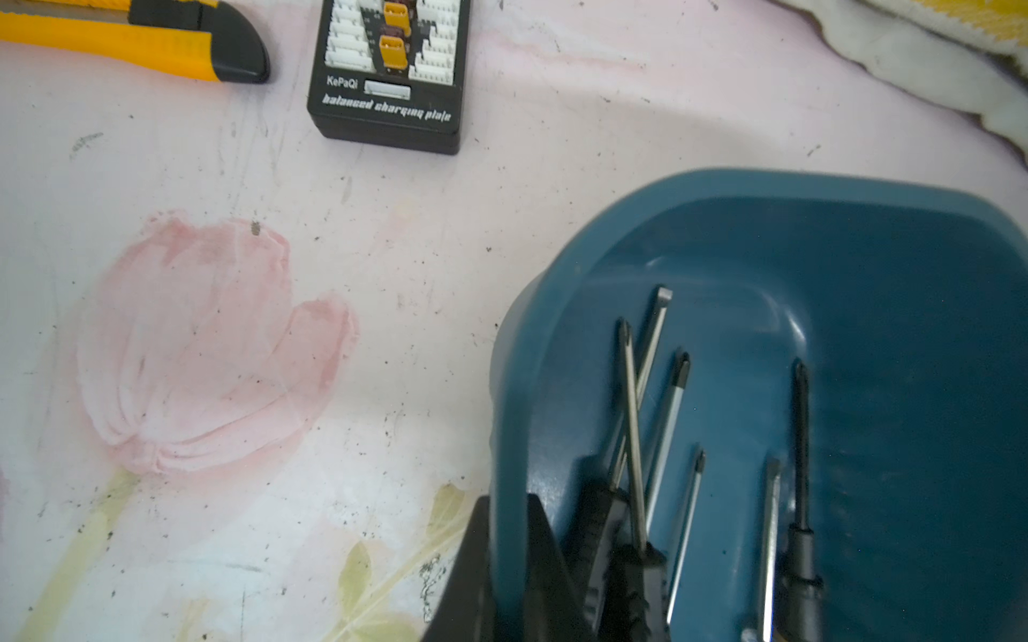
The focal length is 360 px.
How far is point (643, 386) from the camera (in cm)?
14.4
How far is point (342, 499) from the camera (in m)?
0.154
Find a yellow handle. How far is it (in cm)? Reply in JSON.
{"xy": [166, 50], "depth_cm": 15.9}
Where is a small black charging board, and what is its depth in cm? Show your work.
Location: (387, 76)
Edges: (313, 65), (464, 77)
Span in the image = √((464 - 313)² + (77 - 65)²) = 151 px
Actual span ≈ 6.7 cm
Depth = focal length · actual span / span in the image = 360 · 6.7 / 151 = 16.0 cm
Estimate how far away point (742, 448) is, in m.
0.154
